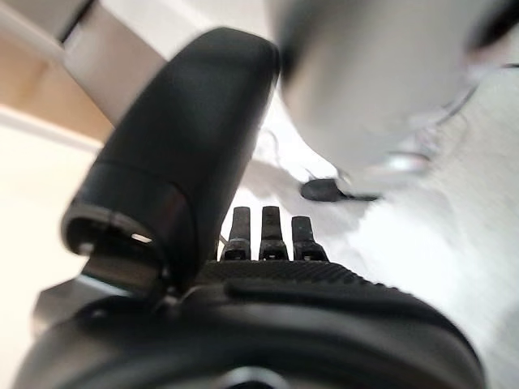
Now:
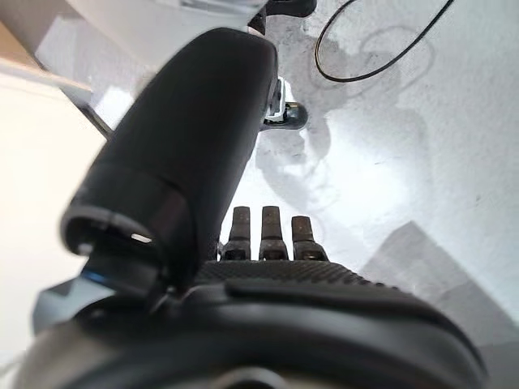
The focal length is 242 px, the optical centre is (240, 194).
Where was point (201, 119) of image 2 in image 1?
on the gripper
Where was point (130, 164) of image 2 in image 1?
on the gripper
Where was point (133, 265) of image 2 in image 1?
on the gripper
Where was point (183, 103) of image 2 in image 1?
on the gripper
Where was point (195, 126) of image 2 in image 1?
on the gripper
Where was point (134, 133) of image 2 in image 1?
on the gripper
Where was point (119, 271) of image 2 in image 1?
on the gripper
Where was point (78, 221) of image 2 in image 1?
on the gripper
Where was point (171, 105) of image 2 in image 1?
on the gripper
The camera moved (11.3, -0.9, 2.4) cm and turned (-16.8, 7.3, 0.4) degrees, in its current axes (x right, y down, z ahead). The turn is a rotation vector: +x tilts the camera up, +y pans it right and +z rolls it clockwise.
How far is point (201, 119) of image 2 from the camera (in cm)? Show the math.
Match in image 1: it moves with the camera, so can't triangulate
Depth by eye ≈ 6.1 cm
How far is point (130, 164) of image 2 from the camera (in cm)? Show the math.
Match in image 1: it moves with the camera, so can't triangulate
Depth by eye ≈ 5.3 cm
